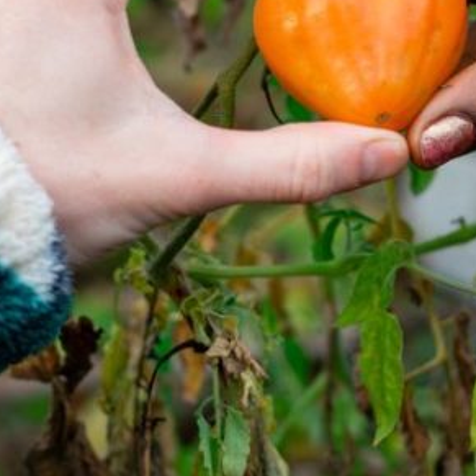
Please report the distance between the lens and the heart-shaped tomato at 362,28. Use m. -> 0.677 meters
